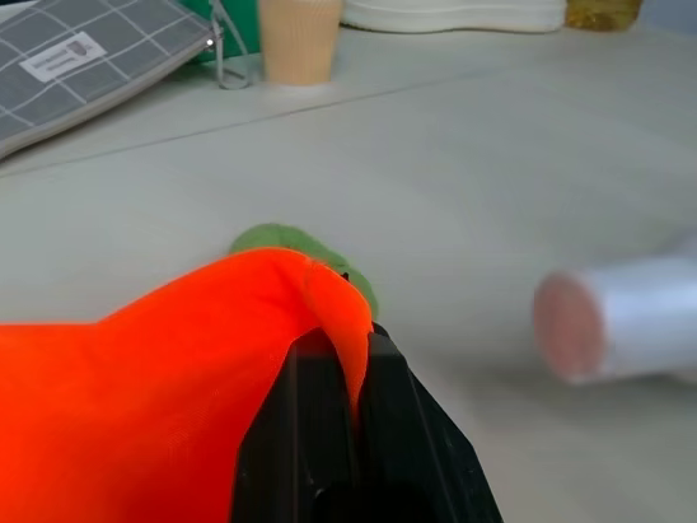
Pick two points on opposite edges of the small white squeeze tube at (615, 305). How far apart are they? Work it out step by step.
Physical span ≈ 2.8 cm
Edges: (614, 264), (618, 378)
Apparent span = √((618 - 614)² + (378 - 264)²) = 114 px
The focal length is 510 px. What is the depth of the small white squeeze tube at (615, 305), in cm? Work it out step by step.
Distance = focal length × physical span / apparent span = 510 × 2.8 / 114 = 12.5 cm
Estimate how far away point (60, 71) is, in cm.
33.3
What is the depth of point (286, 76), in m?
0.391
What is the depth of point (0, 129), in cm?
29.8
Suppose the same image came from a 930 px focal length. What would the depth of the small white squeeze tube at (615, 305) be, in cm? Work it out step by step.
Distance = focal length × physical span / apparent span = 930 × 2.8 / 114 = 22.8 cm
